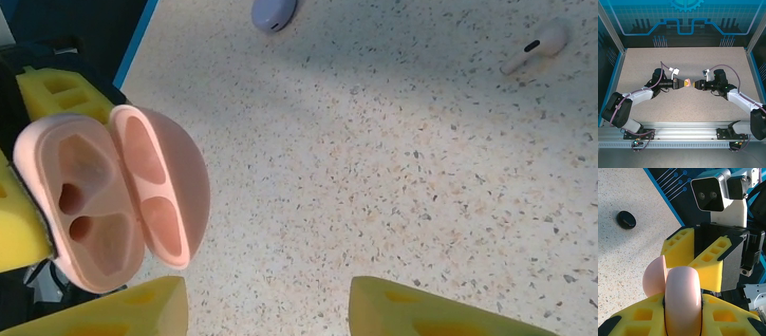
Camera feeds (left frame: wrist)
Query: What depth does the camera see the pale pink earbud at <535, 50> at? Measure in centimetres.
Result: 20.6
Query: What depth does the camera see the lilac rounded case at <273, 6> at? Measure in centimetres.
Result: 37.5
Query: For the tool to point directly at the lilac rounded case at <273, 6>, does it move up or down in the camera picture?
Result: up
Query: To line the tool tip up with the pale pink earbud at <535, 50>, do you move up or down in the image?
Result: up
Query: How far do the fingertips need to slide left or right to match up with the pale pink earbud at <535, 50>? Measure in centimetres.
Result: right: 13.6
